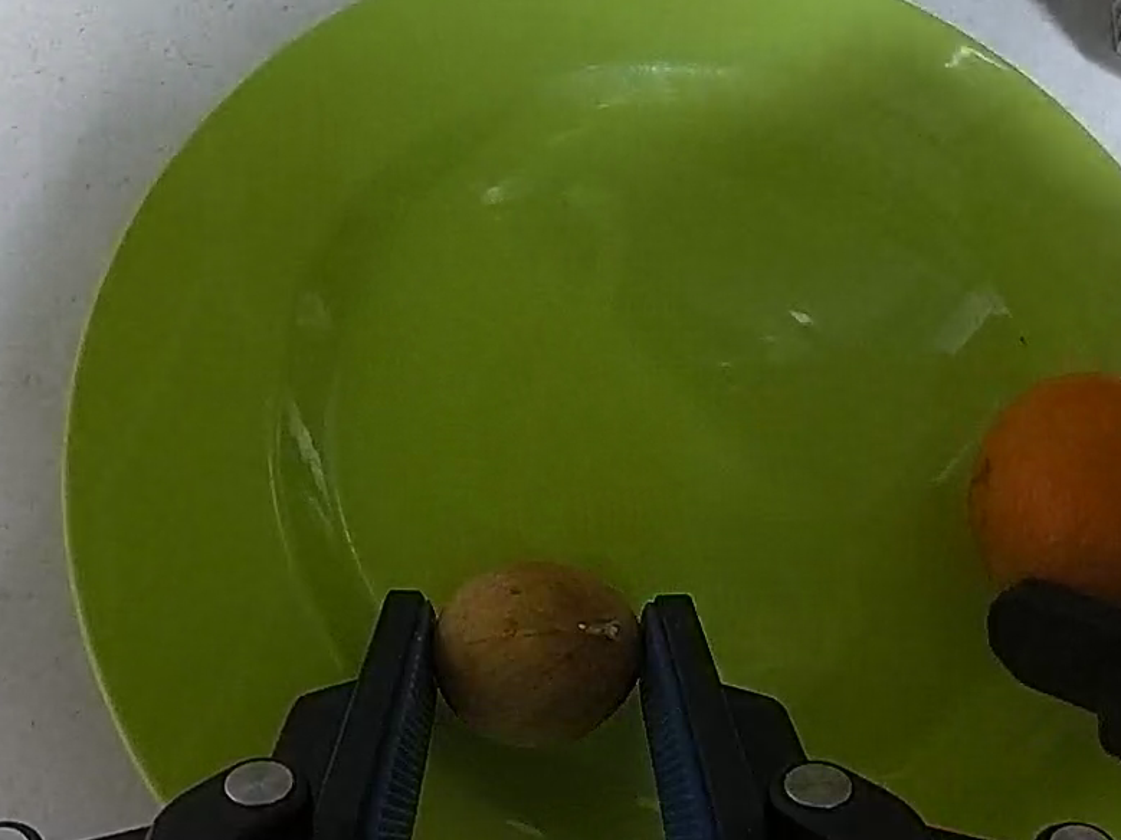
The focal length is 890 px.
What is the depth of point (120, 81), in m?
0.188
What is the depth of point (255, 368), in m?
0.142
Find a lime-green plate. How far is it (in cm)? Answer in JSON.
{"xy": [691, 223], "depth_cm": 16.9}
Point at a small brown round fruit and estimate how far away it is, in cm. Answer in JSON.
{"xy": [538, 652], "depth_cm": 10.5}
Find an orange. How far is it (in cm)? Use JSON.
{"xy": [1092, 488], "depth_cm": 10.5}
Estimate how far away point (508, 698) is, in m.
0.105
